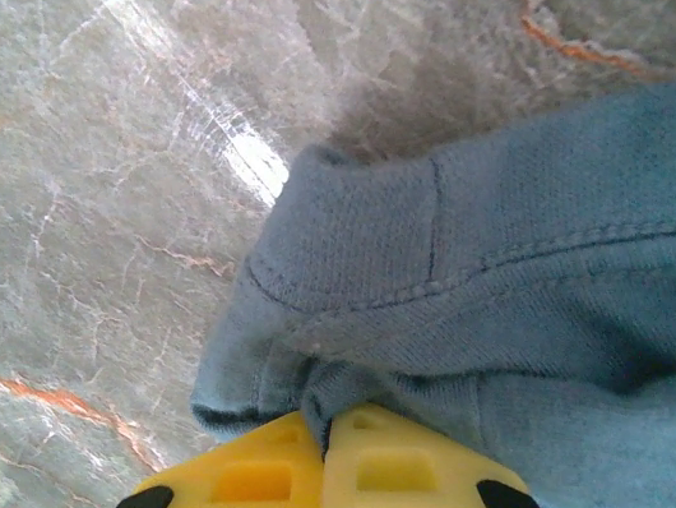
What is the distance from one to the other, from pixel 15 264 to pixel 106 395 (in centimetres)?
3.6

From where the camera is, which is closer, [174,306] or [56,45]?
[56,45]

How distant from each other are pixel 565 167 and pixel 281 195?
3.9cm

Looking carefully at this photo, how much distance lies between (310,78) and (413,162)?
0.02 meters

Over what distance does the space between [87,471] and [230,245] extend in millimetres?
90

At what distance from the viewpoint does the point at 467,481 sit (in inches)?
2.54

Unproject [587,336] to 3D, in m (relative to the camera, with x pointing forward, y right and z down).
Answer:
(0.070, 0.034, 0.011)

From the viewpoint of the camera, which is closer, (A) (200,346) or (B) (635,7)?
(B) (635,7)

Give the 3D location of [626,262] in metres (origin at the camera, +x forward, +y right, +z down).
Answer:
(0.062, 0.035, 0.001)

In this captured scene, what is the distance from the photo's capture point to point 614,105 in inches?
2.41

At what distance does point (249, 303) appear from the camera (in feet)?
0.25

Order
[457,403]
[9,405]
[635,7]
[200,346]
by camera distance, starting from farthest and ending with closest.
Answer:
[9,405] > [200,346] > [457,403] > [635,7]

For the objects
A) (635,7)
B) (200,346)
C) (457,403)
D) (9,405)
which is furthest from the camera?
(9,405)

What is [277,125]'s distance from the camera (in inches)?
2.90

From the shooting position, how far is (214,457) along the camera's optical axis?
72 mm

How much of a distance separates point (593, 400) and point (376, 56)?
57 mm

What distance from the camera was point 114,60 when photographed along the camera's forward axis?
7.5cm

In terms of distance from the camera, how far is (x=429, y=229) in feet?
0.23

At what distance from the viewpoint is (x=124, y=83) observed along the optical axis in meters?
0.08

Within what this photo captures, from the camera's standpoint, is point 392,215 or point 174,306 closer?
point 392,215

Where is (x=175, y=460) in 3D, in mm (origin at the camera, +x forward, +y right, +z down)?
(120, -39, 50)

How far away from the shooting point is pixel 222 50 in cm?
7.0
